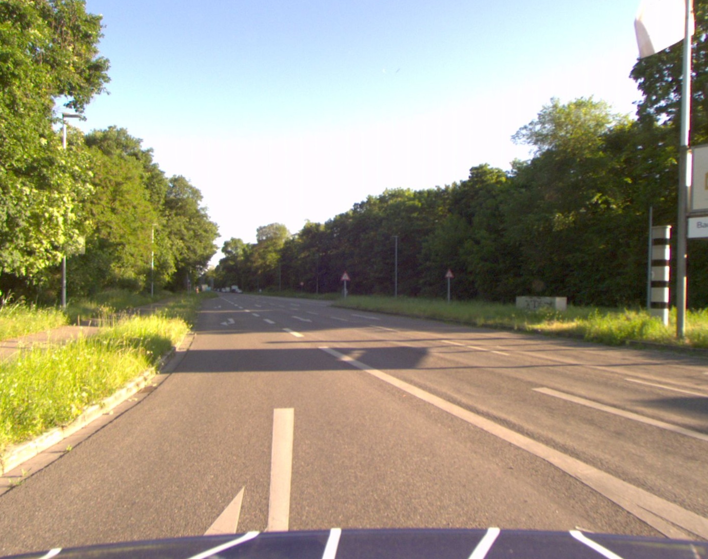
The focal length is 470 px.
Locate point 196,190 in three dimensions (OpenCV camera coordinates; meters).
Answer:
(-25.05, -14.05, 73.76)

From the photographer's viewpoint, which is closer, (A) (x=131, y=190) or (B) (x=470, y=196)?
(A) (x=131, y=190)

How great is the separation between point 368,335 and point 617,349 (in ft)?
24.3

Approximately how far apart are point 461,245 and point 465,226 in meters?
2.28

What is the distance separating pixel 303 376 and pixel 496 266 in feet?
121

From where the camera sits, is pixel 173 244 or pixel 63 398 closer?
pixel 63 398

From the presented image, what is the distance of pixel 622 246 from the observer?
33148 mm

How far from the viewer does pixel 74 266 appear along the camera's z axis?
20.6m

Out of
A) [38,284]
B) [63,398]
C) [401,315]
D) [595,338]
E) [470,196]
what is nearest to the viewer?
[63,398]

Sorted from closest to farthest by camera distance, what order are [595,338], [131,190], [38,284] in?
[595,338] → [38,284] → [131,190]

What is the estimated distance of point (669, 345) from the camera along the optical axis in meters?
11.0

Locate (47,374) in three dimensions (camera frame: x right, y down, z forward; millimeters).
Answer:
(-4576, 1421, 6750)

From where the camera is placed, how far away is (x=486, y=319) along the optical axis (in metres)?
18.4

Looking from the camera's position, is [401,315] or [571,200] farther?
[571,200]

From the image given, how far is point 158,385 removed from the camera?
8395 mm

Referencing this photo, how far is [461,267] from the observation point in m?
49.6

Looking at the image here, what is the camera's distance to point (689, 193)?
36.3ft

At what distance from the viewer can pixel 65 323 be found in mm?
17046

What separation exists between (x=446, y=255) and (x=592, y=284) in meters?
18.3

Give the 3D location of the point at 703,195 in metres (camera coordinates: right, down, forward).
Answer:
(7.83, -1.87, 10.87)

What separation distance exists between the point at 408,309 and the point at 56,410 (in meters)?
20.6

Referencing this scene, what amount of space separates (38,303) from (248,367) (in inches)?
599

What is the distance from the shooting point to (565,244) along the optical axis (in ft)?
118
